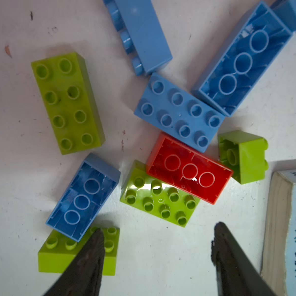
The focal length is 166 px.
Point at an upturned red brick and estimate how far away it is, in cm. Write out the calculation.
Position in the image: (189, 168)
Opposite edges: (179, 188), (197, 152)
Size in pixels = √((197 − 179)² + (188 − 152)²) = 40 px
Physical size ≈ 3.1 cm
Depth = focal length × physical size ÷ size in pixels = 166 × 3.1 ÷ 40 = 12.9 cm
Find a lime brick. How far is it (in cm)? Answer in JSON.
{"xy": [61, 253], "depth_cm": 13.6}
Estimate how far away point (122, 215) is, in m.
0.165
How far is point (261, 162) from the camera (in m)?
0.124
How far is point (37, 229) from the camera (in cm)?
16.4
